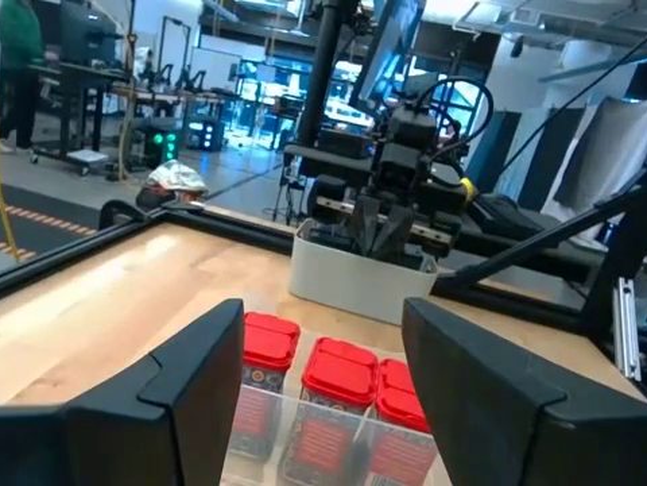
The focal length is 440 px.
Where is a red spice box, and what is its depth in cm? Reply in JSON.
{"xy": [339, 377], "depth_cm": 28.7}
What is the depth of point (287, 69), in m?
4.876
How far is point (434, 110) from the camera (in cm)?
59.0
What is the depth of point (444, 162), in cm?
58.4
